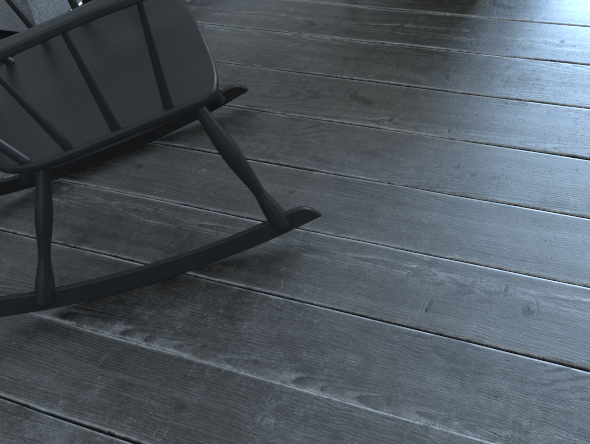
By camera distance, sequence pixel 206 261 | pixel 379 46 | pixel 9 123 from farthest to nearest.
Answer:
pixel 379 46 > pixel 206 261 > pixel 9 123

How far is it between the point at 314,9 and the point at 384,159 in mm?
727

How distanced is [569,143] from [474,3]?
660mm

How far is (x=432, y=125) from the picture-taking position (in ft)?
6.51

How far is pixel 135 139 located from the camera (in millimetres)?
2091

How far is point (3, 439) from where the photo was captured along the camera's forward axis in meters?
1.57

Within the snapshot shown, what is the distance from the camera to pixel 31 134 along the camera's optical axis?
63.5 inches

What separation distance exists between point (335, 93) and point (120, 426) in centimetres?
96

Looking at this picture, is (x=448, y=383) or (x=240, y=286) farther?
(x=240, y=286)

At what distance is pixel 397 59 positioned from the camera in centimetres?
220

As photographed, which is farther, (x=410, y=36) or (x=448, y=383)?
(x=410, y=36)

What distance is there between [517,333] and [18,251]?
40.8 inches

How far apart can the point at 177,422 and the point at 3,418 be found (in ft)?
1.01

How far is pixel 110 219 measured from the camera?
194 centimetres

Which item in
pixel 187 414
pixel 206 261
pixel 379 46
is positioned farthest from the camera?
pixel 379 46

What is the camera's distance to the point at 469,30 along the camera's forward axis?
2248 mm

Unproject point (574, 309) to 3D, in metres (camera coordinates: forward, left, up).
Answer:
(1.54, -0.48, -0.15)

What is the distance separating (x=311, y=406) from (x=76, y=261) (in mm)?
630

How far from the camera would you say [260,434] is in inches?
58.4

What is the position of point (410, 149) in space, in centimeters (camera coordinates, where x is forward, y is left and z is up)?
(193, -26, 16)

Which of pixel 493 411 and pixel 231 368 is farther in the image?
pixel 231 368

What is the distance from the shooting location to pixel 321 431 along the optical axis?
1467 millimetres

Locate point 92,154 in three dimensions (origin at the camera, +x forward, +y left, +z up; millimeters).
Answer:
(2063, 466, 157)
